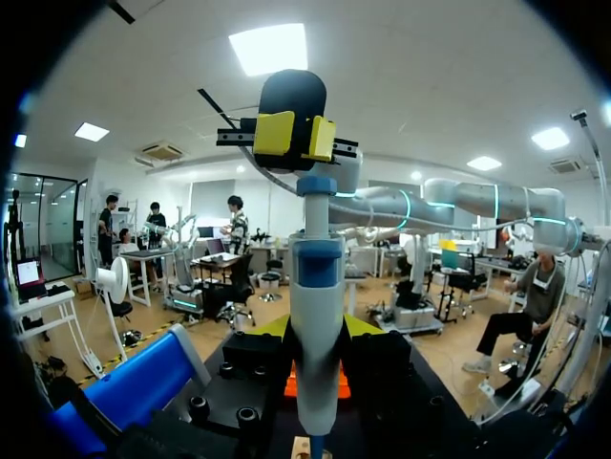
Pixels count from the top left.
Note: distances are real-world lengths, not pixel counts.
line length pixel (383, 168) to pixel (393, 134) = 4.9 feet.
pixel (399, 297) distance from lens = 6.9 feet.
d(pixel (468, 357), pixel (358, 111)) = 9.9 feet.
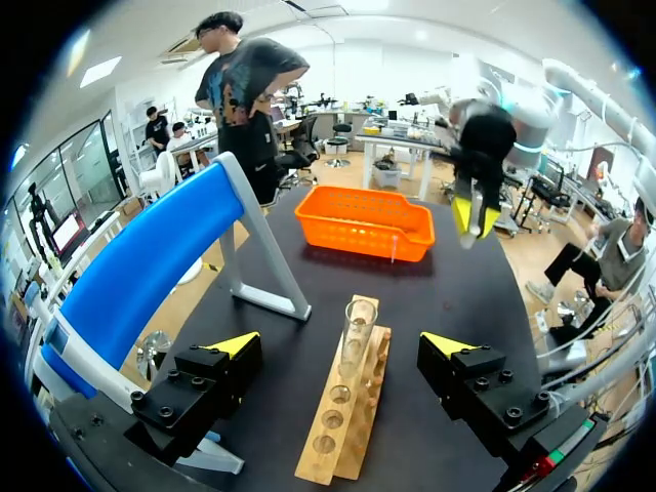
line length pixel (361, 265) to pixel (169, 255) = 1.2 feet.
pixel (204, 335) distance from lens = 1.1 feet.
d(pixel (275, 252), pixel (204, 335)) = 0.7 feet.
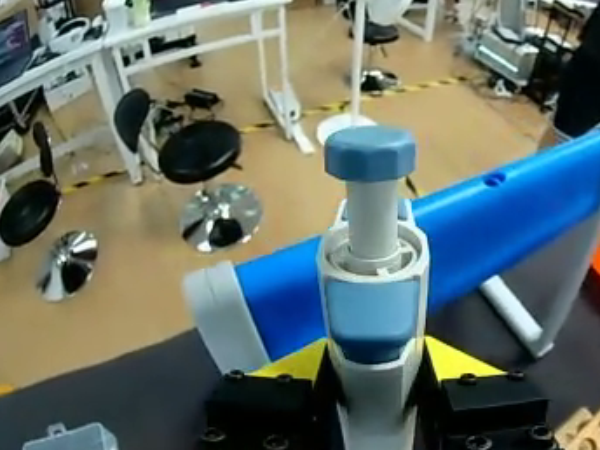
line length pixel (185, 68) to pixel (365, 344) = 9.6 feet.
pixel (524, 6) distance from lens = 6.6 feet.
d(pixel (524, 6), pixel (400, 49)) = 3.5 feet.
